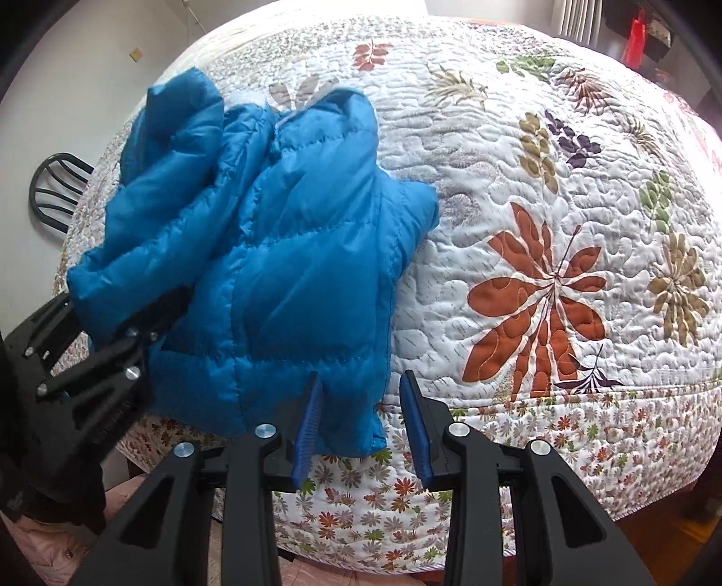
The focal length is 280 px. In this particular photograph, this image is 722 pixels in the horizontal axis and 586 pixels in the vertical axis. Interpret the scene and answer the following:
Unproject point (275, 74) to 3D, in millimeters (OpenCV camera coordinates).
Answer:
(-121, -332, 281)

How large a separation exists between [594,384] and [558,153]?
0.706ft

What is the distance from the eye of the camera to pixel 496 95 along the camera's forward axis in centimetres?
20.1

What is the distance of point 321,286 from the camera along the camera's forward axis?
0.423 feet

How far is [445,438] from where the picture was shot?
73 mm

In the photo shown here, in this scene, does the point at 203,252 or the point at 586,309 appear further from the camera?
the point at 586,309

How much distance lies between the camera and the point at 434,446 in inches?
2.80

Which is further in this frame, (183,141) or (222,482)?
(183,141)

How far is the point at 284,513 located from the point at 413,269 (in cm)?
18.8

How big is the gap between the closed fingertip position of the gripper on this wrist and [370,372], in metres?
0.009

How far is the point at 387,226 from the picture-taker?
14.8 centimetres

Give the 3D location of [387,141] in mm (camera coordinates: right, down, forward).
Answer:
(22, -136, 200)

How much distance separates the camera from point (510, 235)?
6.77 inches

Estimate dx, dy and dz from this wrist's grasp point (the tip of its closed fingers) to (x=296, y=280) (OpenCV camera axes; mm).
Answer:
(-31, -49, 0)

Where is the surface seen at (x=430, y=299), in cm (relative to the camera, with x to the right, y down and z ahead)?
(4.3, -0.5, 16.8)

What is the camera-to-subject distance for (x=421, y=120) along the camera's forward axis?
19.9cm

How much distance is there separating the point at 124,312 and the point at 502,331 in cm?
22.0

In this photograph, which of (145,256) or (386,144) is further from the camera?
(386,144)

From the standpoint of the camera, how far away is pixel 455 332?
16.3 cm

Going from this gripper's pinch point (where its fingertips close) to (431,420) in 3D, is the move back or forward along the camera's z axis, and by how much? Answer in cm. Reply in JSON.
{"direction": "back", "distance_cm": 4.7}

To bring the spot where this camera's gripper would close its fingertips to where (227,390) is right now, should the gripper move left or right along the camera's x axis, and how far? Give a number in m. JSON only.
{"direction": "left", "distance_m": 0.071}

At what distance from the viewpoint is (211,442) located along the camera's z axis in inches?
6.62

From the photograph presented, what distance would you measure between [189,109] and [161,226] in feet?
0.25

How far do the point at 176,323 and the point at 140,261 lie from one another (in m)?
0.04

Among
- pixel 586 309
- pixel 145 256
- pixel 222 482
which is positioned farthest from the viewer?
pixel 586 309

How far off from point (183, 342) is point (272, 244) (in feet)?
0.25

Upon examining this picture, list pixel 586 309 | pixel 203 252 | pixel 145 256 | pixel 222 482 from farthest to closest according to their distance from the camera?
pixel 586 309 > pixel 203 252 > pixel 145 256 > pixel 222 482
